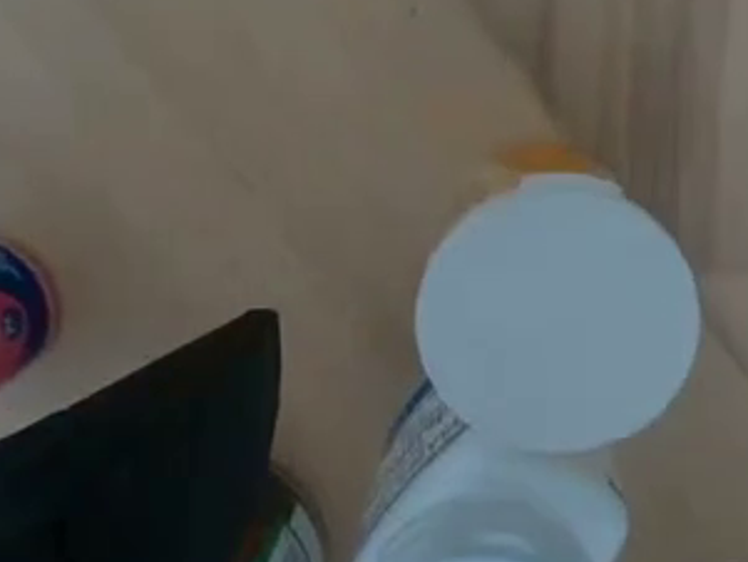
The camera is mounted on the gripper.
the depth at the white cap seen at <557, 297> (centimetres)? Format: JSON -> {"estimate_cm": 12}
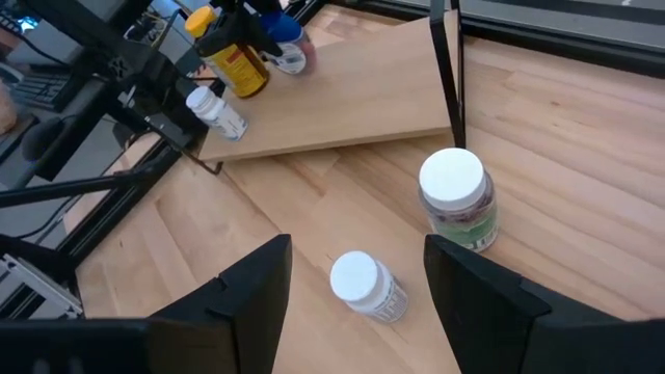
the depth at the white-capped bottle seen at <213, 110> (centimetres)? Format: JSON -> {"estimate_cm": 48}
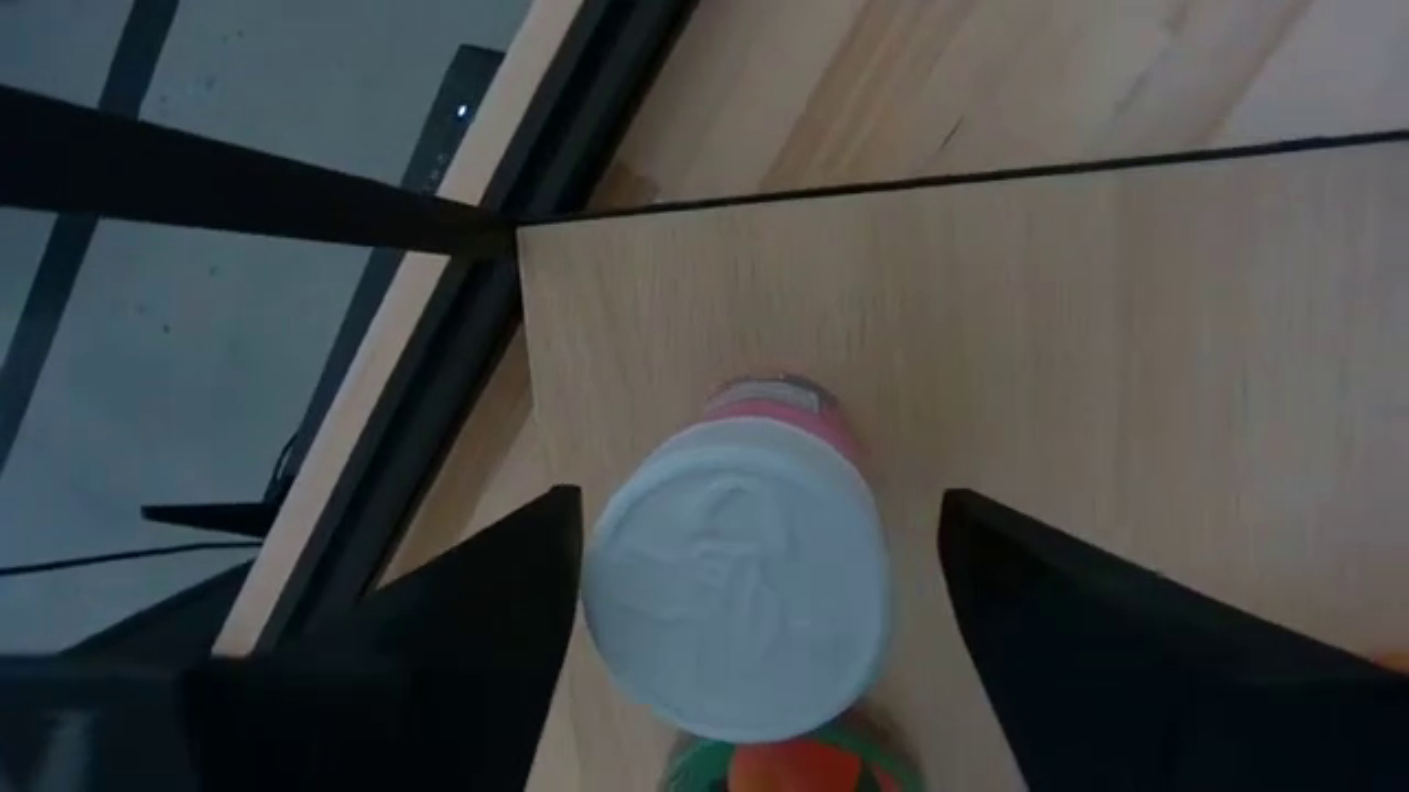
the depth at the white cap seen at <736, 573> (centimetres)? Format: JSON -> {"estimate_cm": 8}
